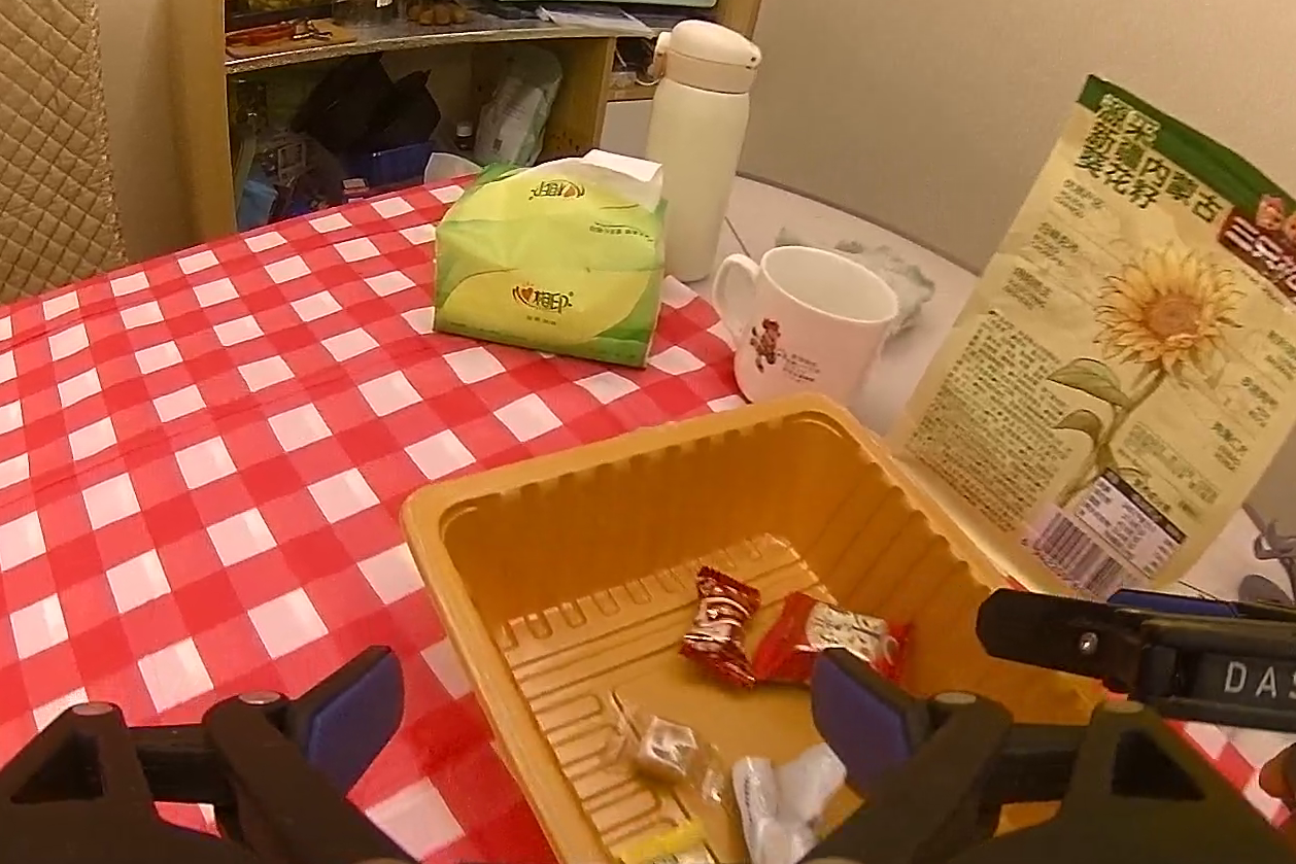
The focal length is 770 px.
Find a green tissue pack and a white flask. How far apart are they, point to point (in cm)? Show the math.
Green tissue pack: pixel (547, 274), depth ~ 42.4 cm
White flask: pixel (698, 130), depth ~ 48.1 cm
Difference across the image ~ 15.3 cm
Depth difference = 48.1 - 42.4 = 5.7 cm
Straight-line distance = sqrt(difference across the image**2 + depth difference**2) = sqrt(15.3**2 + 5.7**2) = 16.3 cm
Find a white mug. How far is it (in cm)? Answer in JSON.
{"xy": [810, 325], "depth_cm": 39.7}
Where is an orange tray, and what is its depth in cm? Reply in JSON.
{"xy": [465, 542], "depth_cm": 28.4}
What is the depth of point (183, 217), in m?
1.113
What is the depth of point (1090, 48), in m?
0.748
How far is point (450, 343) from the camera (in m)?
0.456
